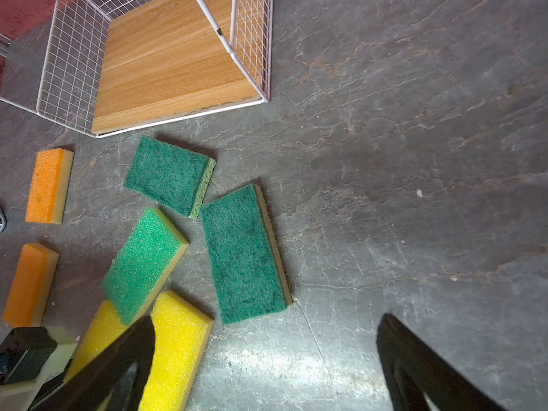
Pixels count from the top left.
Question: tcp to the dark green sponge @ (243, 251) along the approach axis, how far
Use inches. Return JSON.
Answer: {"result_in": 4.7}

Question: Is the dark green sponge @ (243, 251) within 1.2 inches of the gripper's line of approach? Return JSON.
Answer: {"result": false}

